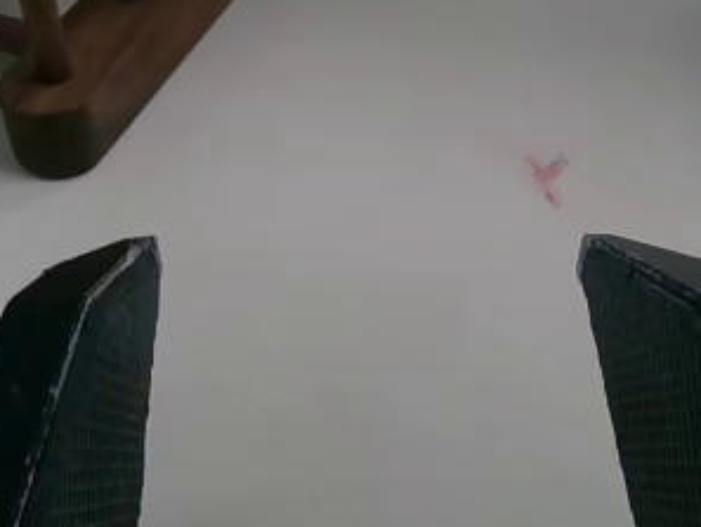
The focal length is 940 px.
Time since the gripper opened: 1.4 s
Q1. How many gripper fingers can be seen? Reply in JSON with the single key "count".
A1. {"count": 2}

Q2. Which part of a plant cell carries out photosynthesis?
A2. The chloroplast

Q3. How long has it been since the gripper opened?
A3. It has been 1.4 s since the gripper opened.

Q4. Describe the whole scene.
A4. Two dark, ridged gripper fingers reach in from the lower left and lower right over a plain white surface. Part of a brown wooden object with a rounded end and an upright peg is in the upper left corner. A small pinkish mark is on the surface toward the upper right.

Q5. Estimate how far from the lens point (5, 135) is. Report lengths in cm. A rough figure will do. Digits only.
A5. 22

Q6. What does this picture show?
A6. It shows an open gripper over a mostly bare white surface, with part of a brown wooden object in one corner and a small pink mark on the other side.

